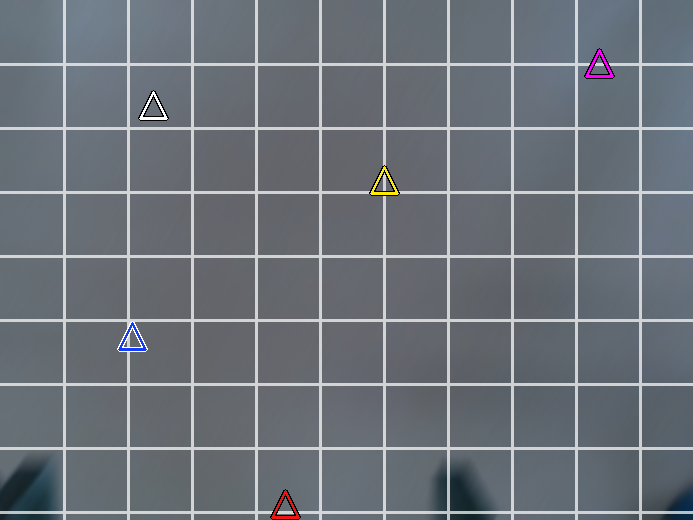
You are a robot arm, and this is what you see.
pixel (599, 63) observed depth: 58 centimetres
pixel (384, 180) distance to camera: 60 centimetres
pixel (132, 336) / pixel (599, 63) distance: 50 centimetres
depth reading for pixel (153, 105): 57 centimetres
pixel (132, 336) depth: 62 centimetres
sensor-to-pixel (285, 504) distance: 67 centimetres
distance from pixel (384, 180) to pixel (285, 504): 35 centimetres
